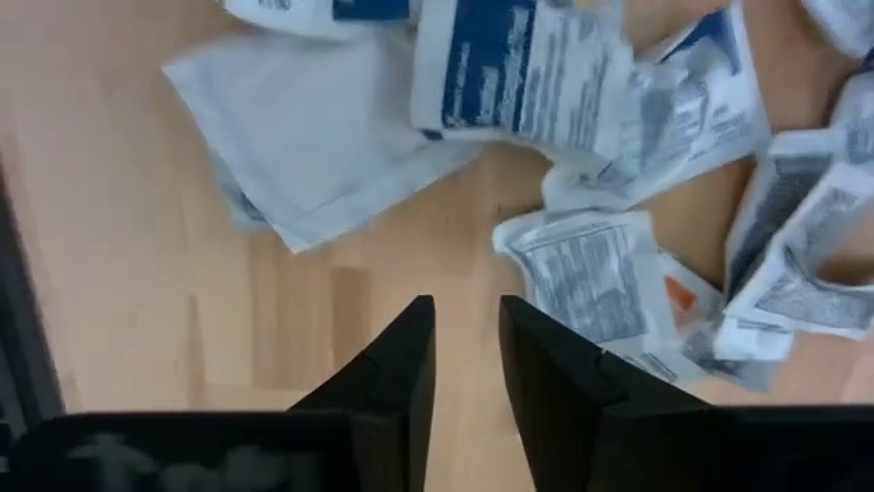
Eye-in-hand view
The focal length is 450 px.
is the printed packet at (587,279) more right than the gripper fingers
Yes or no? yes
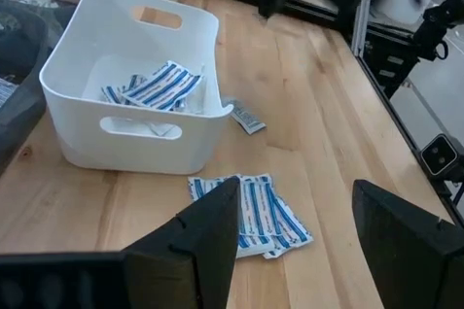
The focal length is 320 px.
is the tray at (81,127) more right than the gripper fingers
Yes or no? no
